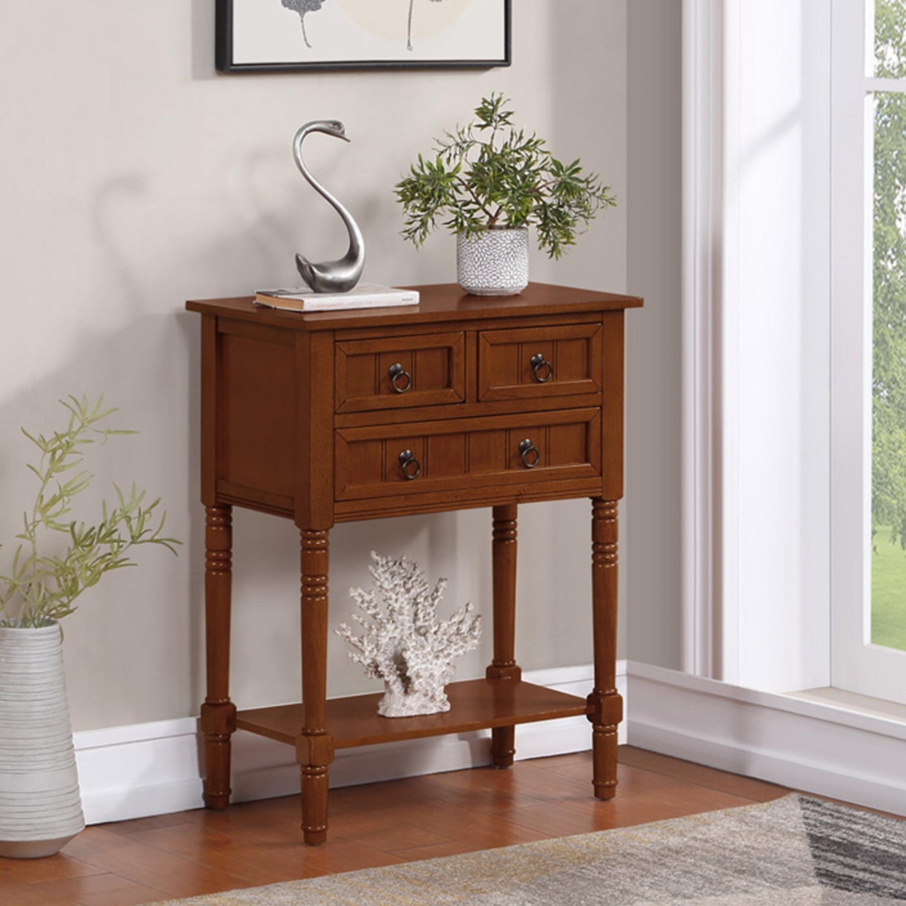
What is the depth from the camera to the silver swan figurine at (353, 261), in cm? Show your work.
Opposite edges: (326, 120), (330, 293)
True size parallel to the image plane: about 31.0 cm
Size in the image = sqrt((330 - 326)^2 + (293 - 120)^2) = 173 px
Focal length: about 3200 px
Distance from the camera = focal length * true size / size in the image = 3200 * 31.0 / 173 = 573.4 cm
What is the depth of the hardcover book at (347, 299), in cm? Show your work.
Opposite edges: (255, 303), (419, 295)
True size parallel to the image plane: about 28.7 cm
Size in the image = sqrt((419 - 255)^2 + (303 - 295)^2) = 164 px
Distance from the camera = focal length * true size / size in the image = 3200 * 28.7 / 164 = 560.0 cm
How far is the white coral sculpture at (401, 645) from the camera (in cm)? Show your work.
Opposite edges: (441, 577), (379, 715)
True size parallel to the image plane: about 28.1 cm
Size in the image = sqrt((441 - 379)^2 + (715 - 577)^2) = 151 px
Distance from the camera = focal length * true size / size in the image = 3200 * 28.1 / 151 = 595.5 cm
